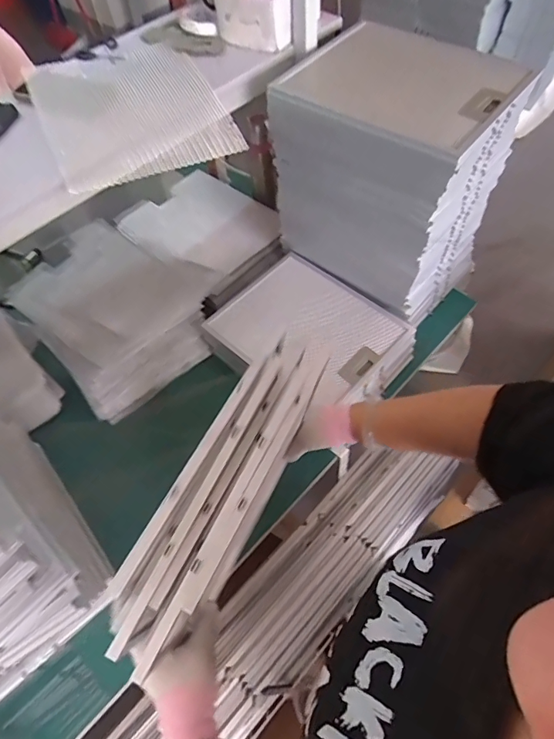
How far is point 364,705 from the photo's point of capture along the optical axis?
28.8 cm

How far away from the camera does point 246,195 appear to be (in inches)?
46.88

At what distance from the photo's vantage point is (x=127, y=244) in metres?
1.093

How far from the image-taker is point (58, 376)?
3.262ft

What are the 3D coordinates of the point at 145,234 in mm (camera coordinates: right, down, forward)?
(-344, -352, 1193)

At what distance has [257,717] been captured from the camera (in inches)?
31.88

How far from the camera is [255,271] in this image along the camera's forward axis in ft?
3.517

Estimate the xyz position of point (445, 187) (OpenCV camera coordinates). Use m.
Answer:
(0.246, -0.265, 0.665)

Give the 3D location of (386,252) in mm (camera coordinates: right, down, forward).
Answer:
(202, -215, 837)

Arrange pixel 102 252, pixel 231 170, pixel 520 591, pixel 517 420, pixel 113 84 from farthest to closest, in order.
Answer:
pixel 231 170, pixel 102 252, pixel 113 84, pixel 517 420, pixel 520 591

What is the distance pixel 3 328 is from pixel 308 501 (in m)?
0.866

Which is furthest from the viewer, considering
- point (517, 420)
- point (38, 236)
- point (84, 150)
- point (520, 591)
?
point (38, 236)

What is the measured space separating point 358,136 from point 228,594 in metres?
1.099

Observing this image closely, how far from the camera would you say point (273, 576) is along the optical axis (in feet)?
2.919

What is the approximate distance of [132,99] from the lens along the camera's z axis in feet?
2.398

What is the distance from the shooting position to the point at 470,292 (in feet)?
6.588

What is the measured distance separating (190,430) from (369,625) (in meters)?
0.767

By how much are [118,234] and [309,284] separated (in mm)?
490

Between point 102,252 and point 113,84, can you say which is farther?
point 102,252

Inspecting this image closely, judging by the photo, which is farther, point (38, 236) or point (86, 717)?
point (38, 236)

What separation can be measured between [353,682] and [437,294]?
33.44 inches

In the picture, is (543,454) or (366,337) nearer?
(543,454)

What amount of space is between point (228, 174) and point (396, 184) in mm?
644
